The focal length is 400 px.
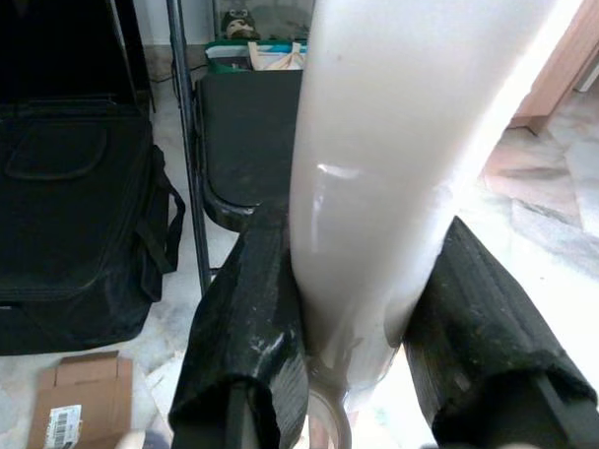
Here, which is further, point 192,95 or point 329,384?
point 192,95

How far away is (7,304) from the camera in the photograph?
1.963ft

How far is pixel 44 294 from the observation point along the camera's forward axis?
58.3cm

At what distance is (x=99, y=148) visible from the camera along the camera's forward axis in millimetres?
803

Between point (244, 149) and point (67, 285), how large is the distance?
330 mm

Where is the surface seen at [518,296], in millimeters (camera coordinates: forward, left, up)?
(60, -33, -11)

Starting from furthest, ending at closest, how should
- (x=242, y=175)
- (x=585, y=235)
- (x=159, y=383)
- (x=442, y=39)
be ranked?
(x=585, y=235), (x=159, y=383), (x=242, y=175), (x=442, y=39)

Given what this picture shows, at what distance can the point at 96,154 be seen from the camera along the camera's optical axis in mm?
792

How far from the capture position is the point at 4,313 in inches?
24.30

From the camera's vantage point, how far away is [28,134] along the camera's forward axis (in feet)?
2.68

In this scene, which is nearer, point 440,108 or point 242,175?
point 440,108

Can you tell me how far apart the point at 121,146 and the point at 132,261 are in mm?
268

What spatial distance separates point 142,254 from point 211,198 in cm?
29.5

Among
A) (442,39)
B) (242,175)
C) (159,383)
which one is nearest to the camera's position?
(442,39)

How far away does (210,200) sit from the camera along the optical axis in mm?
491

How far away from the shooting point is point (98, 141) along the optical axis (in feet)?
2.67

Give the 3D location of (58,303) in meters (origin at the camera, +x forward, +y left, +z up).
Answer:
(0.609, 0.368, -0.121)

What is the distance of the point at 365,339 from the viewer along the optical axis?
0.07m

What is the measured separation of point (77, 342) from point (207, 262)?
0.979 ft

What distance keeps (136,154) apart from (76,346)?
1.253 ft

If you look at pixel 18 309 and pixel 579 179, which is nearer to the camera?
pixel 18 309

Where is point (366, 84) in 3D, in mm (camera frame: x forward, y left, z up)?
(66, -11, 24)

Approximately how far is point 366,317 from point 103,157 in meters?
0.84
